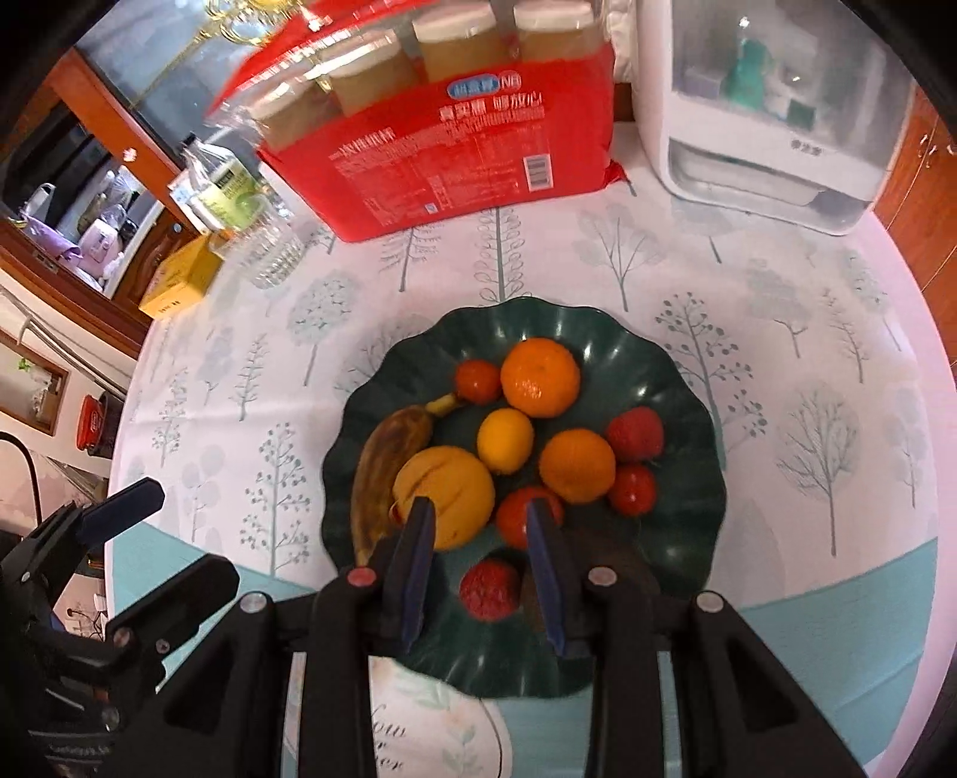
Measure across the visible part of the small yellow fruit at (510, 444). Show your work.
True size ≈ 3.1 cm
Opposite edges: (479, 426), (529, 456)
Apparent size = √((529 - 479)² + (456 - 426)²) = 58 px
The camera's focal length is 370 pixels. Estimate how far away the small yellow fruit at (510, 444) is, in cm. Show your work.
Distance = focal length × true size / apparent size = 370 × 3.1 / 58 = 19.8 cm
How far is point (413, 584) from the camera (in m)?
0.08
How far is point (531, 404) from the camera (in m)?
0.20
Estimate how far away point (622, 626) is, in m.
0.06
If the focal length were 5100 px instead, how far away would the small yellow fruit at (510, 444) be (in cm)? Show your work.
Distance = focal length × true size / apparent size = 5100 × 3.1 / 58 = 272.6 cm
